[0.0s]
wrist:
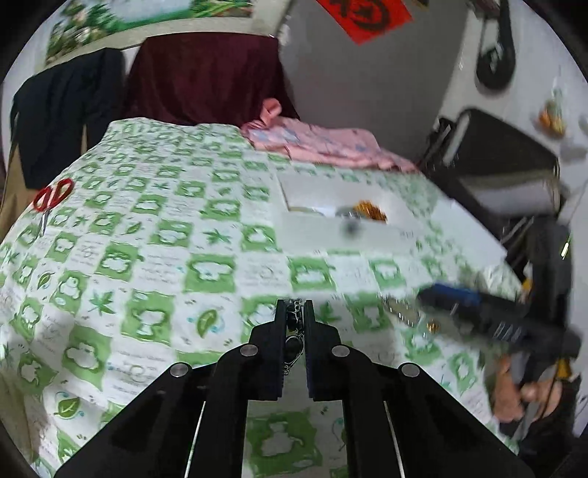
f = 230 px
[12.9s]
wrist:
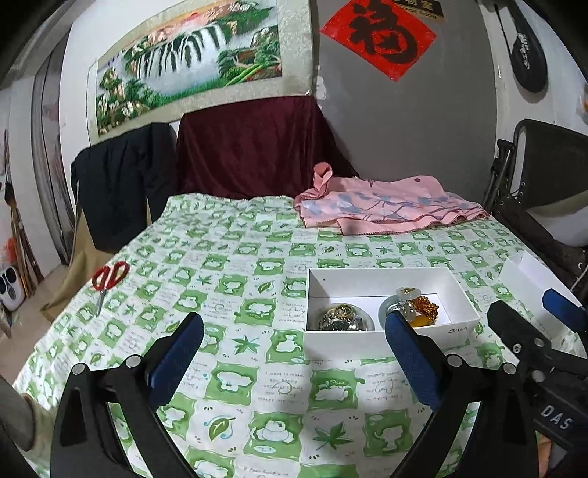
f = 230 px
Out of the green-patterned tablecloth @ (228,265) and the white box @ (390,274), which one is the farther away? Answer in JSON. {"answer": "green-patterned tablecloth"}
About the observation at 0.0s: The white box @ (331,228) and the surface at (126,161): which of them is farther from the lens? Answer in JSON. {"answer": "surface at (126,161)"}
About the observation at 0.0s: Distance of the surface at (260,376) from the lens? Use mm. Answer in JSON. {"answer_mm": 69}
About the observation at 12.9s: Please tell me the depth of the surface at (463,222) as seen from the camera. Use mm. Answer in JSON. {"answer_mm": 455}
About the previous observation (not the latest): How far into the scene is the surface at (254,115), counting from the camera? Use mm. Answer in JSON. {"answer_mm": 527}
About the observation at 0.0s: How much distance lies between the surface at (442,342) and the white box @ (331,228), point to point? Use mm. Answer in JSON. {"answer_mm": 170}
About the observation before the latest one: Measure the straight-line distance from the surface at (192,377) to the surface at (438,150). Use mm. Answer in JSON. {"answer_mm": 1031}
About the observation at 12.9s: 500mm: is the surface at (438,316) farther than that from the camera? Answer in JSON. {"answer": false}
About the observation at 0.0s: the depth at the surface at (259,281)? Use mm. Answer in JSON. {"answer_mm": 194}
